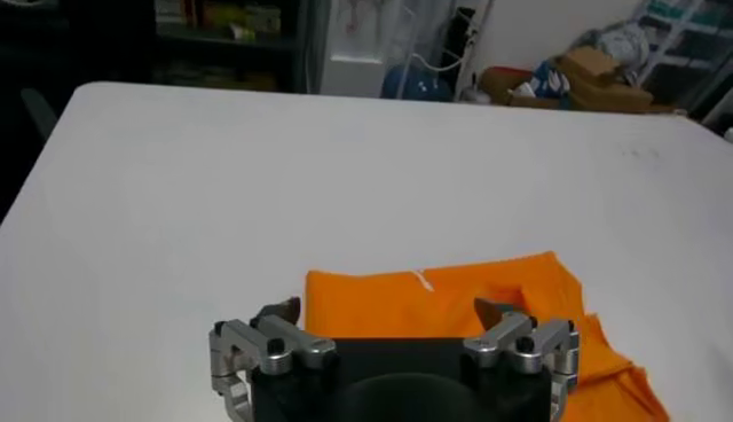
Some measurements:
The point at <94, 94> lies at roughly 45 centimeters from the camera.
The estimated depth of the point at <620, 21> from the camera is 235 centimeters.
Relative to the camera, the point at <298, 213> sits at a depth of 38 centimeters.
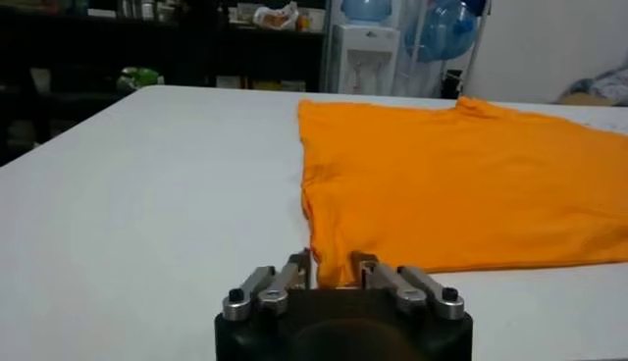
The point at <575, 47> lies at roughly 211 centimeters from the camera.
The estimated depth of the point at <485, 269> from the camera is 24 centimeters.
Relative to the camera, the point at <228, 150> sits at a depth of 40 centimeters.
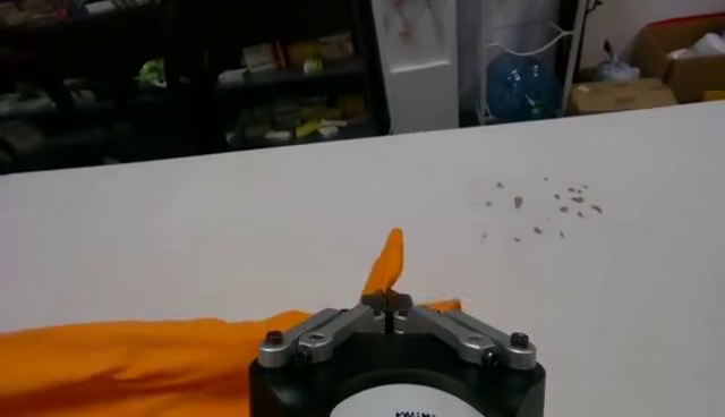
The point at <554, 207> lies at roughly 37 centimeters from the camera.
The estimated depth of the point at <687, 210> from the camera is 33 centimeters.
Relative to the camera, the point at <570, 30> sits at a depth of 143 centimeters.
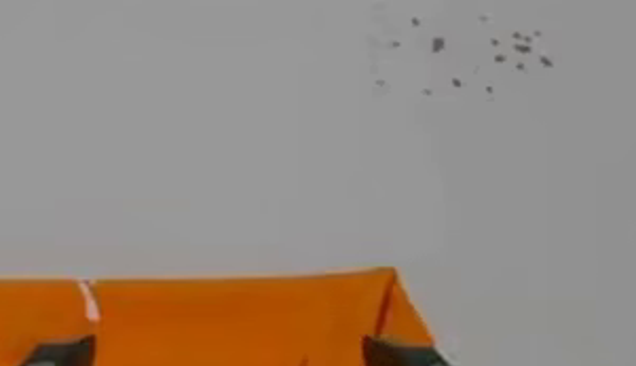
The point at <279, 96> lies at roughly 47 centimeters from the camera.
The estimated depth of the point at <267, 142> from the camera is 44 centimeters.
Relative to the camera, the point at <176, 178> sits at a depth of 42 centimeters.
